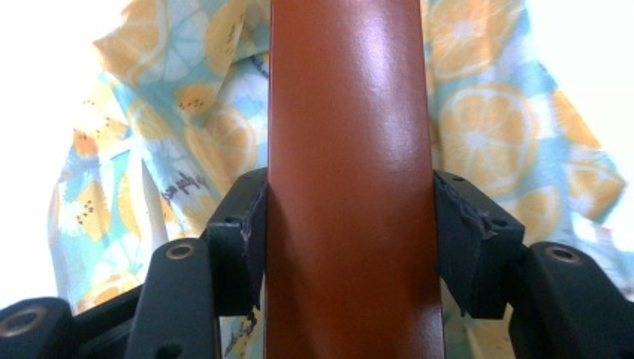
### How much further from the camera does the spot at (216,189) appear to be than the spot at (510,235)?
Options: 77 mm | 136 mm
77 mm

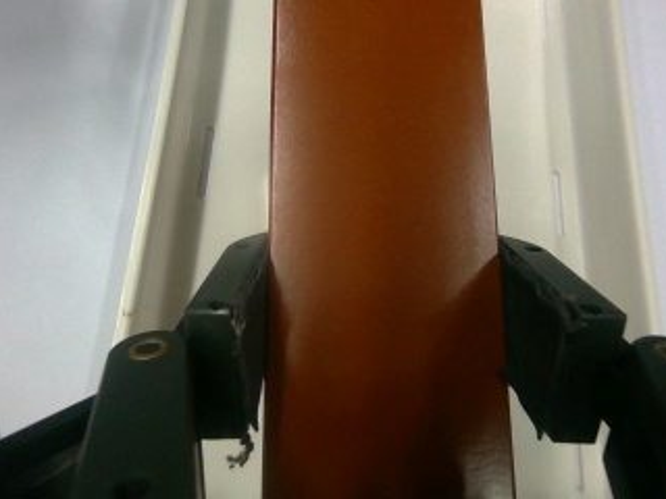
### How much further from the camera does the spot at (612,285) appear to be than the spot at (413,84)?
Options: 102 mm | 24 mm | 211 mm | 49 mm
102 mm

